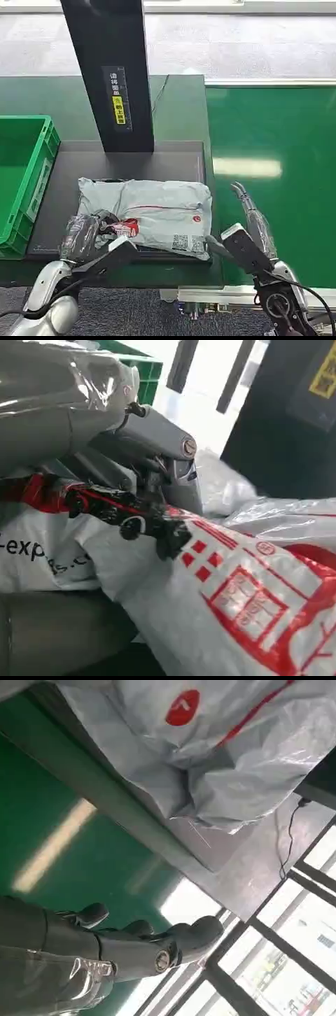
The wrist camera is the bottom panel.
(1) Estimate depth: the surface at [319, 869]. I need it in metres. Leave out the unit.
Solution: 3.065
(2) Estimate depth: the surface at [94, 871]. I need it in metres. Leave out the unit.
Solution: 0.323
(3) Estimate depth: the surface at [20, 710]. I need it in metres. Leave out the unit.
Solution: 0.188
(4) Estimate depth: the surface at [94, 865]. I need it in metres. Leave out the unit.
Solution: 0.320
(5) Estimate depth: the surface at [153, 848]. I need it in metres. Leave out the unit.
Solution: 0.368
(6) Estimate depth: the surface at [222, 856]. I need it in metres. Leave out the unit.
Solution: 0.418
